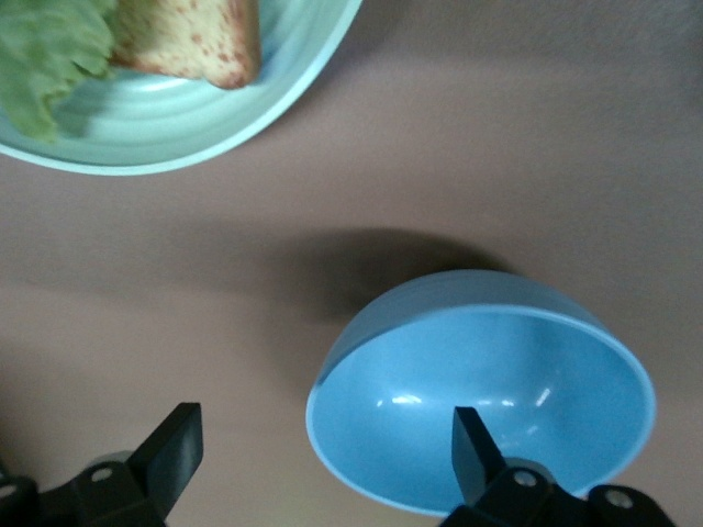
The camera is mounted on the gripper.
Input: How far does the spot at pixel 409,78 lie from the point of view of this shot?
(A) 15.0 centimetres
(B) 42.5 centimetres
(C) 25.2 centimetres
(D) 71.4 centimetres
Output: (A)
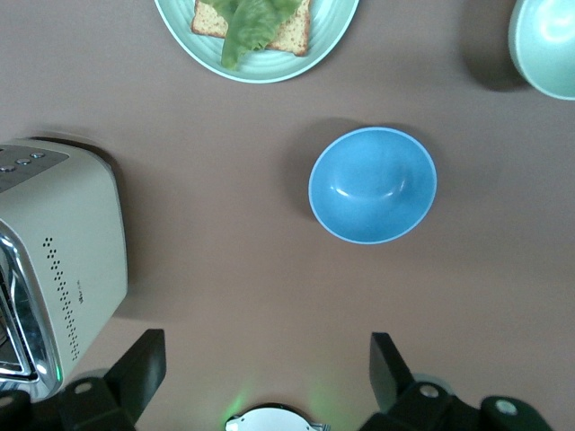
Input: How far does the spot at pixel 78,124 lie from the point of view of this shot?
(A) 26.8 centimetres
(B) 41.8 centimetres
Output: (B)
